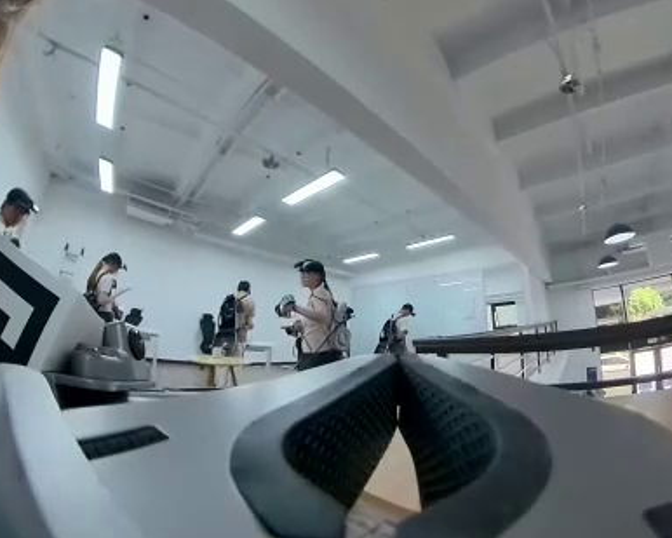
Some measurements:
nearer to lens (the surface at (347, 21) / the surface at (463, 302)) = surface at (347, 21)
camera-to-surface at (338, 157) distance (centimeters) = 419
distance from camera to the surface at (396, 208) (centimeters) = 588
straight-line distance the surface at (498, 82) to the surface at (347, 21) (centimeters) = 245
depth separation the surface at (385, 60) to the surface at (498, 82) (centimeters) = 96
